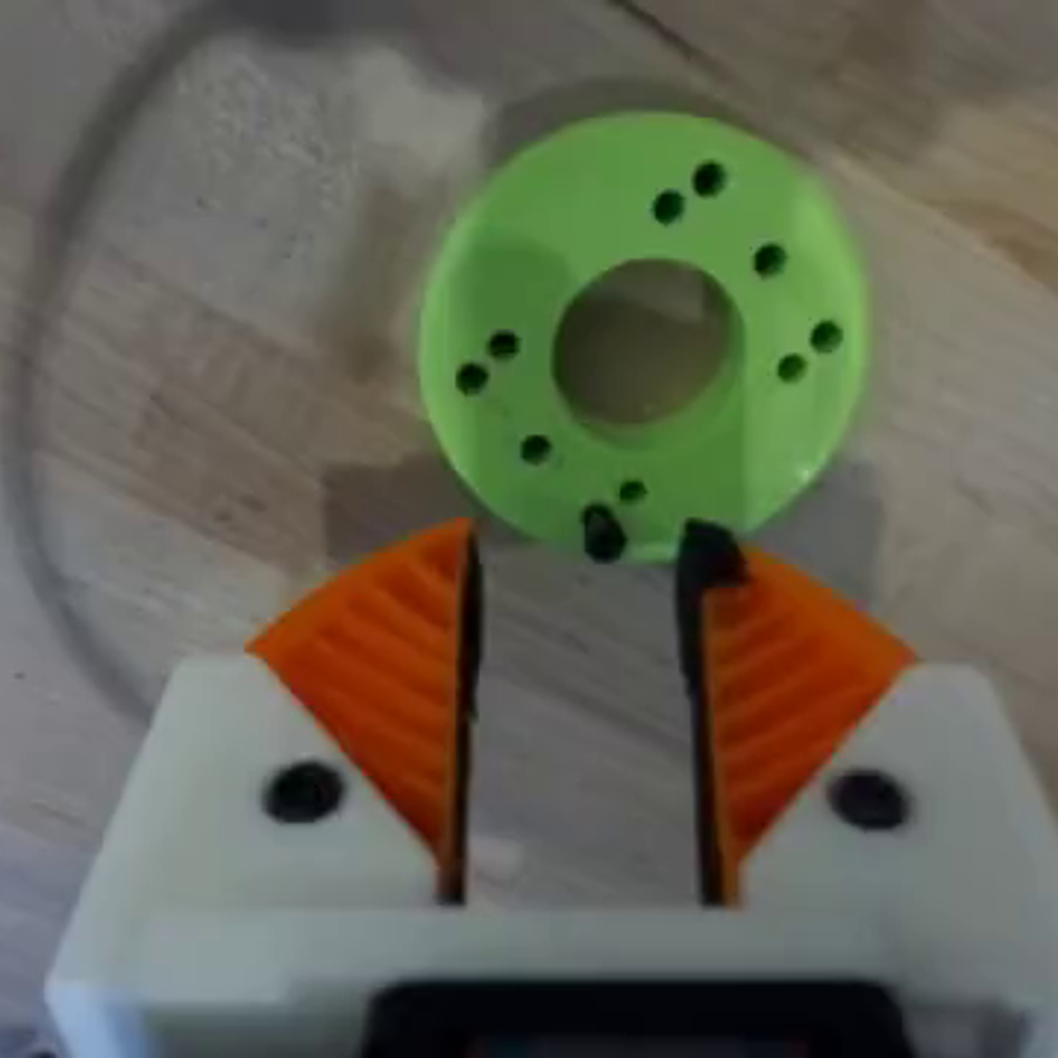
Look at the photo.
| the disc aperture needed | 86 mm |
